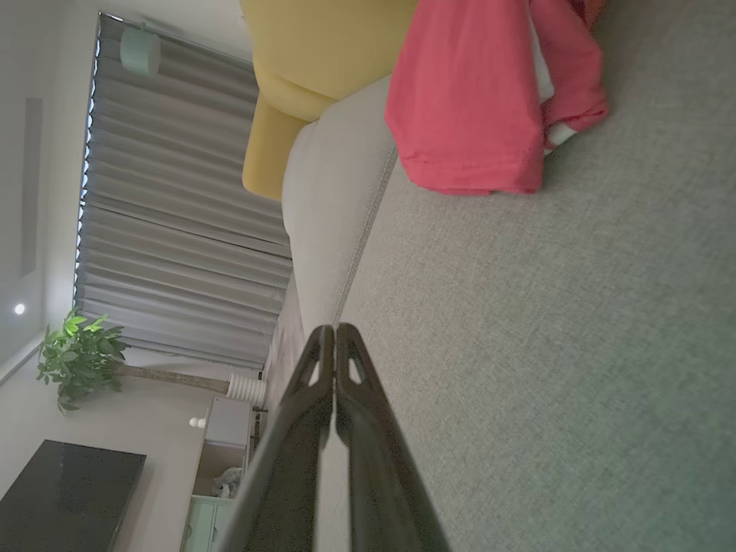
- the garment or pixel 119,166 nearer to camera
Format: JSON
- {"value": "garment"}
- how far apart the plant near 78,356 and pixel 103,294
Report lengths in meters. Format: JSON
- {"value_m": 0.90}
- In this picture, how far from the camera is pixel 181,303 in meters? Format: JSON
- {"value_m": 3.74}
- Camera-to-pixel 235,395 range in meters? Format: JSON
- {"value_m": 3.26}
